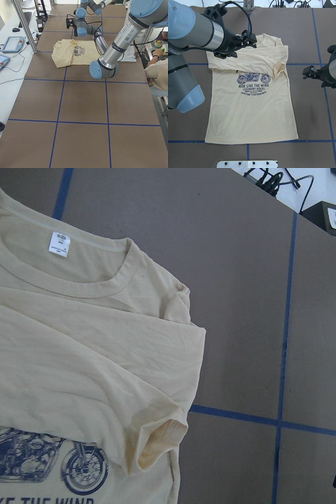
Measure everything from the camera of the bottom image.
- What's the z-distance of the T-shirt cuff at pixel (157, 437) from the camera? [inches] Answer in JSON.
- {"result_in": 15.6}
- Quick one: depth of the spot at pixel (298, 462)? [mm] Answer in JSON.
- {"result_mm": 536}
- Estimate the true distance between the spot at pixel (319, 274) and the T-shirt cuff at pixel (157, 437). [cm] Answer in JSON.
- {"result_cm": 46.7}
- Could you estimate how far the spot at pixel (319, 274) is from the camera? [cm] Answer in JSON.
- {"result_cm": 63.8}
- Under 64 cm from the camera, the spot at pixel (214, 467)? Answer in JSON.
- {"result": true}
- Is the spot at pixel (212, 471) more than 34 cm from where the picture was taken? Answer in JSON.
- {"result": true}
